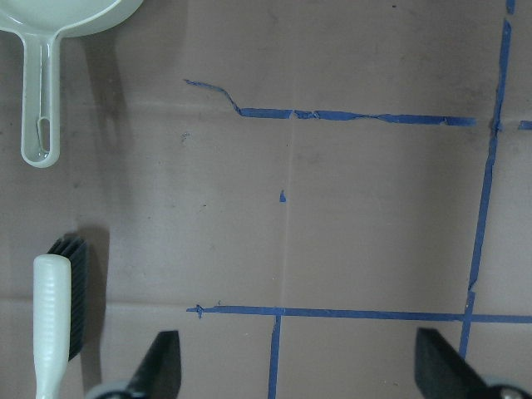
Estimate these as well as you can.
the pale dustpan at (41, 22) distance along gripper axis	28.0 centimeters
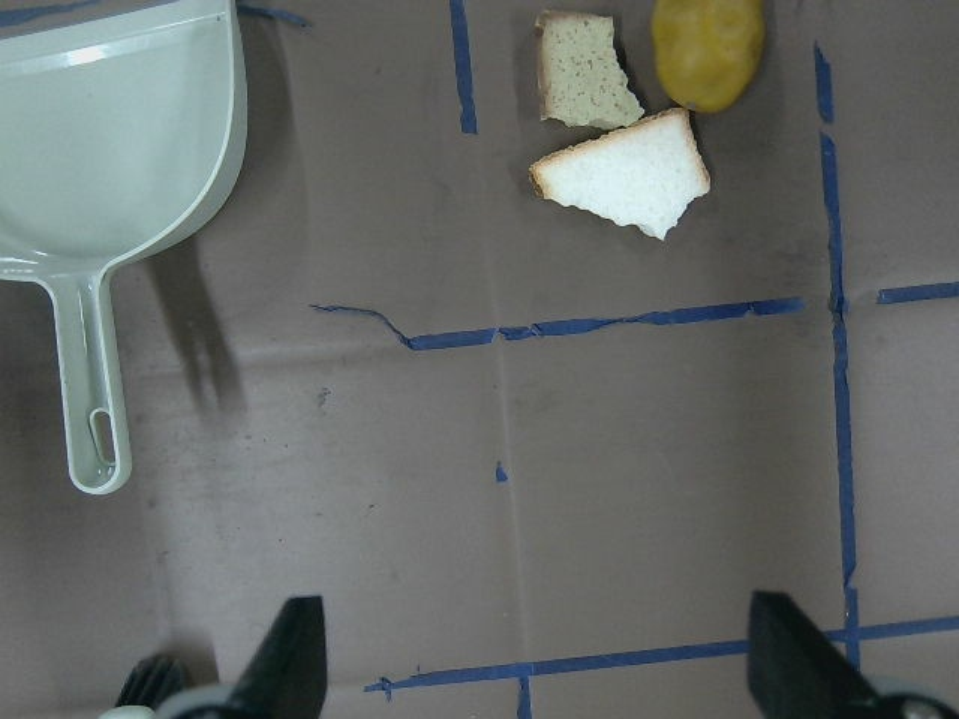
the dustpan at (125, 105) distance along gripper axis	31.4 centimeters
